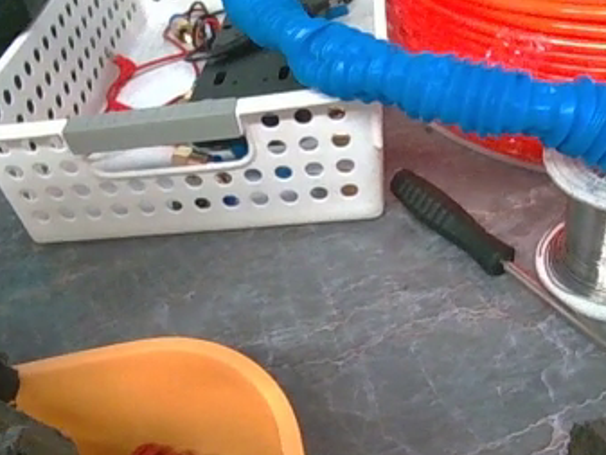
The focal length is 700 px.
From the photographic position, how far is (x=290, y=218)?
34.7 cm

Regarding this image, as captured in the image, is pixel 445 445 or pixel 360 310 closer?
pixel 445 445

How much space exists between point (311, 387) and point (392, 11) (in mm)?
218

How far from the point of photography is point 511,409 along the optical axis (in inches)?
10.27

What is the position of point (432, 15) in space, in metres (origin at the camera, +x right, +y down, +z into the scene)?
(0.065, -0.106, 0.352)

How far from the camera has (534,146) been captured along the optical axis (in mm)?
341

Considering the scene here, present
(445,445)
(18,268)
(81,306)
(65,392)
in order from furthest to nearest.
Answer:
(18,268) > (81,306) > (445,445) > (65,392)

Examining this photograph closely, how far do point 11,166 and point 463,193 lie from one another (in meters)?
0.221

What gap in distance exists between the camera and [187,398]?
22.9cm

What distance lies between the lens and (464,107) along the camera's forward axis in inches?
9.51

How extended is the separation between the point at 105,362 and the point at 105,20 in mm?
332

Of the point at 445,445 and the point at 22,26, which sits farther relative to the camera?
the point at 22,26

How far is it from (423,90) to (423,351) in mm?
106

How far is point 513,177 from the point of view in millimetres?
356

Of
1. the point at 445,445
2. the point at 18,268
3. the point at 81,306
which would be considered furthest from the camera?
the point at 18,268

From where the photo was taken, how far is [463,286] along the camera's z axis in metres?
0.307

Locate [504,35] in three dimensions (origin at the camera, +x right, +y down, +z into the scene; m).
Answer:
(0.091, -0.087, 0.320)

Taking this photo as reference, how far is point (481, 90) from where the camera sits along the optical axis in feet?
0.786

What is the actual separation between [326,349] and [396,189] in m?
0.092

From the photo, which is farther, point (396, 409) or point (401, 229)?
point (401, 229)

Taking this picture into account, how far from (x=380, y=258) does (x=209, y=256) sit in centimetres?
8.5

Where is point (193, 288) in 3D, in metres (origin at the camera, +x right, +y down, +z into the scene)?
(-0.052, 0.029, 0.332)

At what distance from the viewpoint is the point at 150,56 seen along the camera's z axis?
51.1cm
